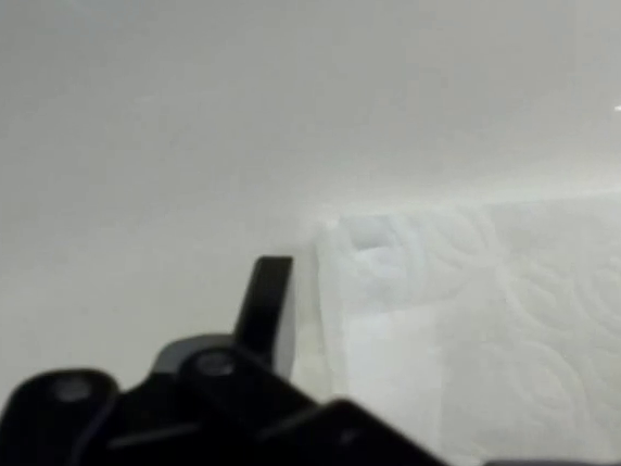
Query: distance from camera to the napkin at [556, 312]? Use millimeters. Answer in JSON.
Result: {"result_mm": 251}
Query: How long would a straight line from the surface at [286, 84] to the napkin at [556, 312] be? Use millimeters. Answer in JSON.
Result: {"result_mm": 111}
Query: What's the camera's distance to the surface at [286, 84]? Use millimeters. Answer in JSON.
Result: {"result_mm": 233}
